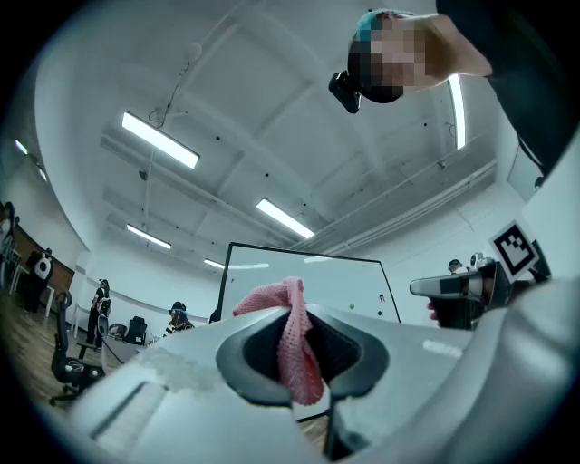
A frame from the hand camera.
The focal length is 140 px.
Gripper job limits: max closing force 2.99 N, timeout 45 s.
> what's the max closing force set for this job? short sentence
The max closing force is 2.99 N.
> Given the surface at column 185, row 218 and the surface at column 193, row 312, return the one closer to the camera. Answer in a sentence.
For the surface at column 185, row 218 versus the surface at column 193, row 312, closer to the camera is the surface at column 185, row 218.
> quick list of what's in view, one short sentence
I can see a pink cloth, gripper jaws, a whiteboard, ceiling lights, office chairs, a black-and-white square marker and some people.
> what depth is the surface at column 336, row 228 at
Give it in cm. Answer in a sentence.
The depth at the surface at column 336, row 228 is 309cm.
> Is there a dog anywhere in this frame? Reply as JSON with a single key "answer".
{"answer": "no"}
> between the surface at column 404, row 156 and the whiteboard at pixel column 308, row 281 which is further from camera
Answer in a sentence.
In terms of distance to the camera, between the surface at column 404, row 156 and the whiteboard at pixel column 308, row 281 the larger belongs to the surface at column 404, row 156.
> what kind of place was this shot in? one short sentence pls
It's a large indoor workspace with white walls and a white ceiling.
